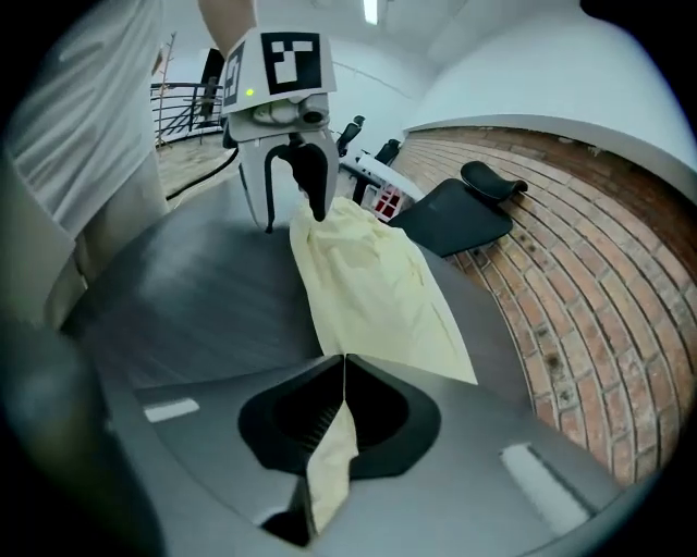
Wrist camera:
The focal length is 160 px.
The distance between the lens and pixel (302, 318) is 15 centimetres.
Measured from the camera, pixel (339, 223) is 25 centimetres away.
The depth of pixel (394, 180) is 99 centimetres.
From the viewpoint of this photo, pixel (352, 123) is 236 centimetres away.
A string stretched from pixel (302, 318) to pixel (339, 223) would measure 16 centimetres.
Between pixel (232, 358) and pixel (212, 220), the one that lies farther from the camera is pixel (212, 220).
In this image, the depth of pixel (261, 153) is roughly 12 centimetres.
